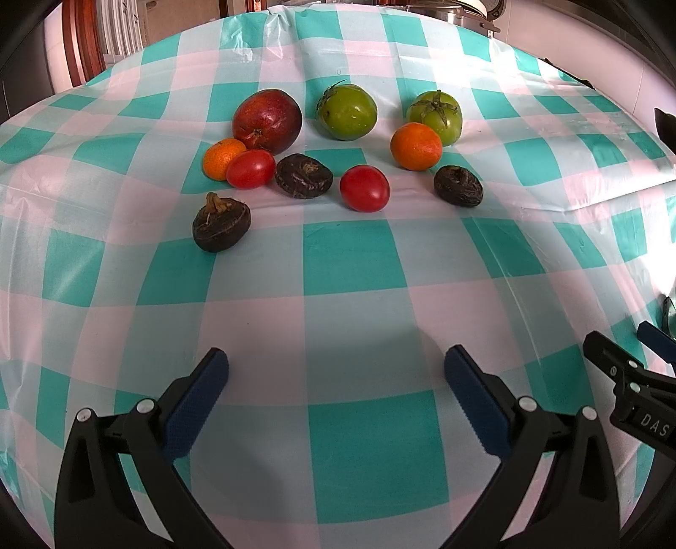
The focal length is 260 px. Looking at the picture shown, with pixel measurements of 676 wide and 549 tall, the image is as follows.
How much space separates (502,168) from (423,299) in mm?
207

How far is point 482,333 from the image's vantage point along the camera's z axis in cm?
12.9

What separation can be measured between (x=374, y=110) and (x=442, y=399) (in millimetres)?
264

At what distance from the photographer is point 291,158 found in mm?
184

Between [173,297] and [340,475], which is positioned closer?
[340,475]

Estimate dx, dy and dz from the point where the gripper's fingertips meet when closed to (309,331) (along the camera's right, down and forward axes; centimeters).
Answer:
(-1.5, -0.7, 0.1)

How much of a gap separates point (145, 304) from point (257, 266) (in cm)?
8.4

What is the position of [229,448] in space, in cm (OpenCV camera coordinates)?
(-5.0, 8.0, 9.4)

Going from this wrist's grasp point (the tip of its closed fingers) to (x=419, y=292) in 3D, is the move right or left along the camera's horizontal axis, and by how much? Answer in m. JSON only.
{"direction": "right", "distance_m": 0.048}

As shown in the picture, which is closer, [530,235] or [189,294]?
[189,294]

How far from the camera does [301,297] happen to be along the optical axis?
144 mm

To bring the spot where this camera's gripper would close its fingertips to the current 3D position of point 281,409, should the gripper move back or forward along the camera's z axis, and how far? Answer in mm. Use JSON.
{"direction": "back", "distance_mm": 23}

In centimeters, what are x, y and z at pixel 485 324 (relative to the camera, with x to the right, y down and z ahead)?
(8.6, 2.7, 13.3)

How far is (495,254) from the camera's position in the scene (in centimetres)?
16.4

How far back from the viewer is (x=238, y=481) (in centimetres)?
8.5

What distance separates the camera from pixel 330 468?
9.2cm

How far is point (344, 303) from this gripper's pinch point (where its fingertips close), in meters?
0.02

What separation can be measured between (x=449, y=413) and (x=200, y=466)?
0.405ft

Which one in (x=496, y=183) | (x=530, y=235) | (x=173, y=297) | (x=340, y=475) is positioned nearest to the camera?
(x=340, y=475)

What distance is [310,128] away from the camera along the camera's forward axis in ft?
0.86

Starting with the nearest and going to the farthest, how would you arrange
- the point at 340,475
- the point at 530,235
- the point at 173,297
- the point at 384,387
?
the point at 340,475 → the point at 384,387 → the point at 173,297 → the point at 530,235

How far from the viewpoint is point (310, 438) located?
0.328ft

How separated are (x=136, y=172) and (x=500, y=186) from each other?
0.35 meters

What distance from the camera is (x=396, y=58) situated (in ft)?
0.76

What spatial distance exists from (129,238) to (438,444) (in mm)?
262

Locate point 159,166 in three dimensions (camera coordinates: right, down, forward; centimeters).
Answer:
(-16.1, -10.2, 18.0)

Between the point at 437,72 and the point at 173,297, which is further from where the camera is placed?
the point at 437,72
